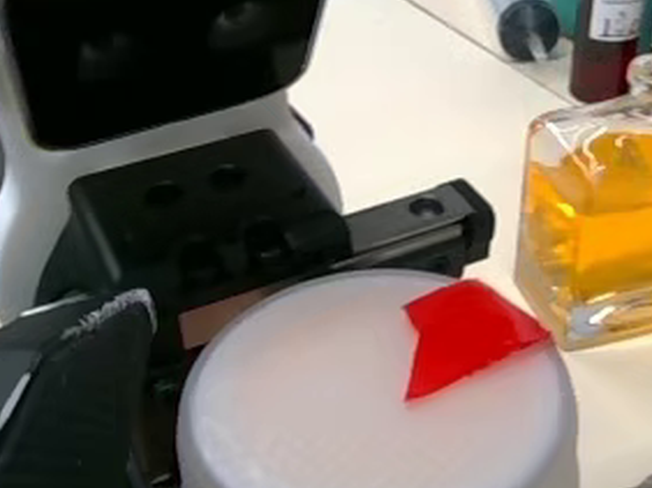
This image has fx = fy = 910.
> For the white cap at (378,445) and the point at (532,100), which is farther from the camera?
point at (532,100)
> From the camera, how far is the point at (253,435), in inches? A rough figure will do.
3
> ok so the point at (130,237) and the point at (421,452), which one is further away from the camera in this shot
point at (130,237)
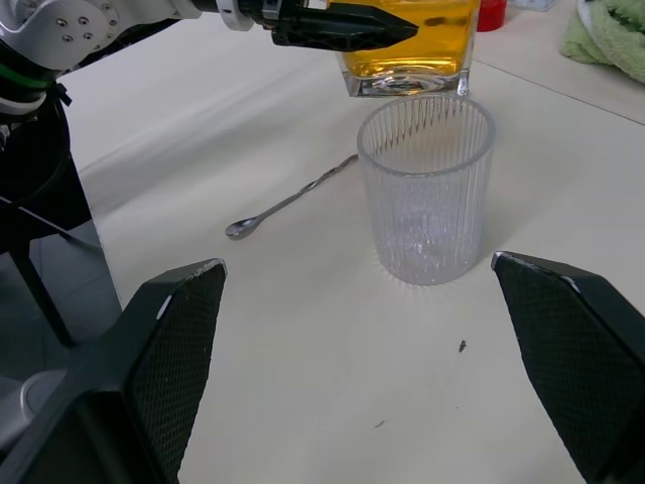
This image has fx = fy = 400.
> For the point at (362,433) and the point at (603,328), which is farther from the camera?
point at (362,433)
> From the camera, how far is the point at (415,353), in inches? A rough figure will do.
9
> ok so the point at (557,337) and the point at (266,149), which one is further away from the camera in this shot
point at (266,149)
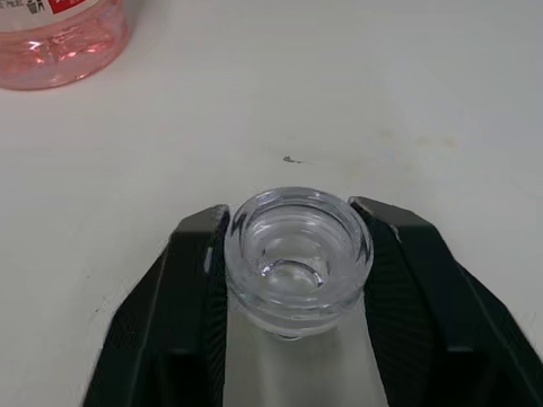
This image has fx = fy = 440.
> For the point at (9,285) and the point at (263,117), which is farther from the camera?
point at (263,117)
> From the camera, how far is the point at (14,318), in inches? A rough figure will do.
4
> ok so the point at (201,194) and the point at (312,258), which one is further away from the camera in this shot
point at (201,194)
